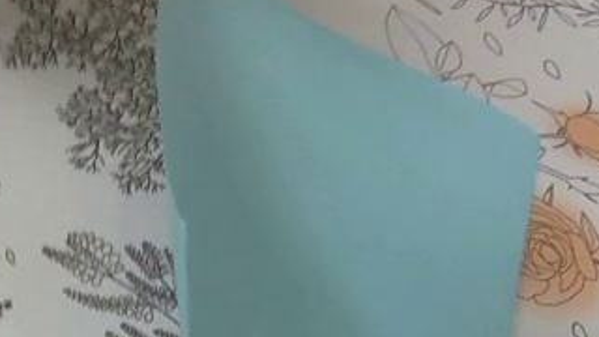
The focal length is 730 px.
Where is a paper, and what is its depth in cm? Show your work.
Location: (352, 193)
Edge pixels: (186, 236), (515, 285)
Apparent span = √((515 − 186)² + (285 − 236)²) = 333 px
True span ≈ 6.8 cm
Depth = focal length × true span / apparent span = 730 × 6.8 / 333 = 14.9 cm
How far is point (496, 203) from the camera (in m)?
0.158
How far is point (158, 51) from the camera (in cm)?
16.7
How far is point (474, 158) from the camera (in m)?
0.162
